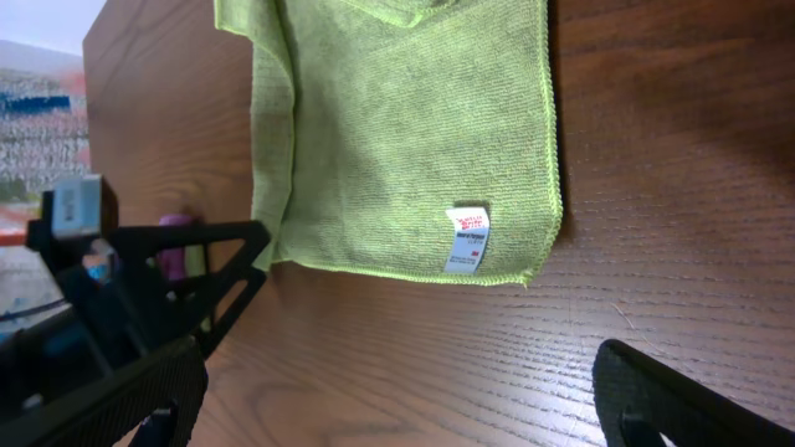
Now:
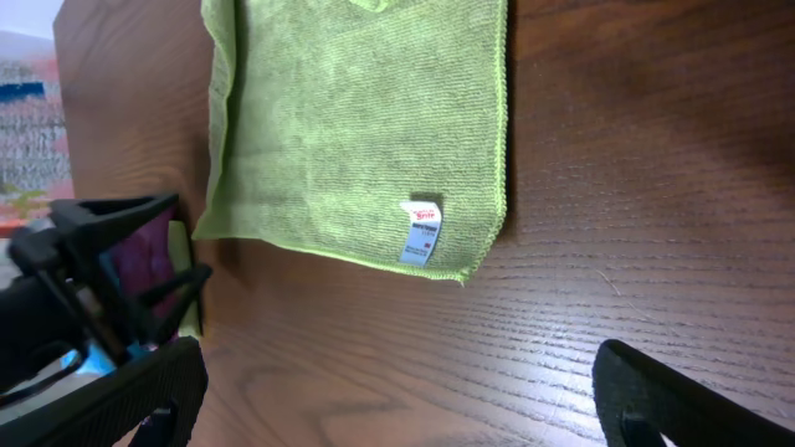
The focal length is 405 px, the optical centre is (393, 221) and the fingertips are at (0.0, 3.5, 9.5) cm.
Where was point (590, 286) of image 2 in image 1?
[604, 318]
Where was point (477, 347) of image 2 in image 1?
[491, 373]
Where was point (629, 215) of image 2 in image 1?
[642, 250]
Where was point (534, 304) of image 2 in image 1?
[548, 334]
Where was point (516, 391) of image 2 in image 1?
[528, 419]
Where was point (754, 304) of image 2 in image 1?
[768, 344]
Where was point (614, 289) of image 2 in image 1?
[627, 322]
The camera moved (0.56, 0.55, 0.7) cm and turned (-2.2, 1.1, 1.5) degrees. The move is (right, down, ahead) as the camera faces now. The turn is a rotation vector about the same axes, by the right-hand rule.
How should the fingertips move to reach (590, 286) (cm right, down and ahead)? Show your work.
In image 1: (604, 318)
Lens distortion: small
Without the rotation = (604, 318) rotated by (2.2, -1.1, -1.5) degrees = (595, 296)
Parallax in y = 296 - 286 = 10 px
Pixels from centre = 296 - 221 = 75 px
Depth = (focal length × move down - pixels from centre × move ahead) / parallax = (405 × 0.55 - 75 × 0.7) / 10 = (222.75 - 52.5) / 10 = 170.25 / 10 = 17.0 cm
Right of the camera = (x - centre x) × depth / focal length = (590 - 393) × 17.0 / 405 = 8.3 cm
Down from the camera = (y - centre y) × depth / focal length = (286 - 221) × 17.0 / 405 = 2.7 cm
Offset = (right, down, depth) - fingertips = (8.3, 2.7, 17.0) - (0.0, 3.5, 9.5) = (8.3, -0.8, 7.5) cm
If I closed now, would that point be between the fingertips? no
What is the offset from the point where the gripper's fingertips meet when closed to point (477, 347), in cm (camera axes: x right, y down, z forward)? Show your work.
In image 1: (491, 373)
Lens distortion: small
Without the rotation = (491, 373) rotated by (2.2, -1.1, -1.5) degrees = (485, 352)
Parallax in x = 485 - 477 = 8 px, too small to triangulate
Depth by eye ≈ 20.7 cm
Right of the camera = (x - centre x) × depth / focal length = (477 - 393) × 20.7 / 405 = 4.3 cm
Down from the camera = (y - centre y) × depth / focal length = (347 - 221) × 20.7 / 405 = 6.4 cm
Offset = (right, down, depth) - fingertips = (4.3, 6.4, 20.7) - (0.0, 3.5, 9.5) = (4.3, 2.9, 11.2) cm
If I closed now, would that point be between the fingertips? no
